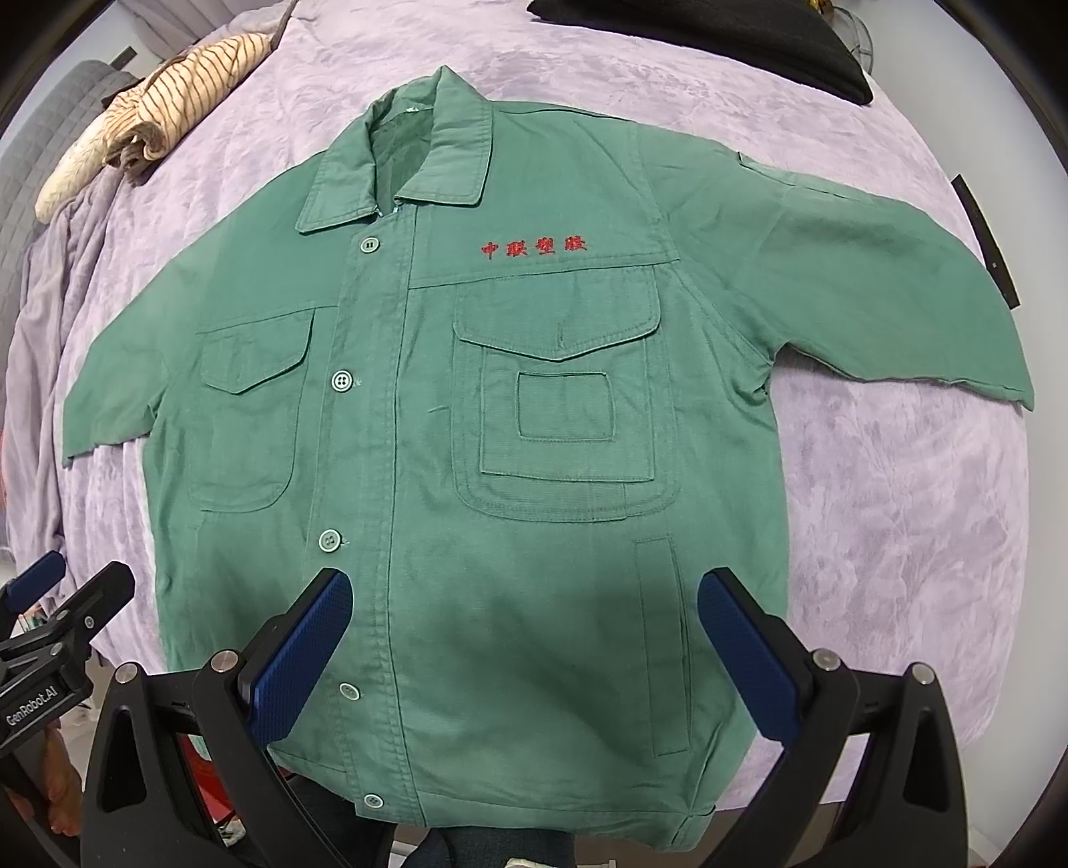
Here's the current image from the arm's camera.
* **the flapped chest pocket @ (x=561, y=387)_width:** 13 cm
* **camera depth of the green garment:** 25 cm
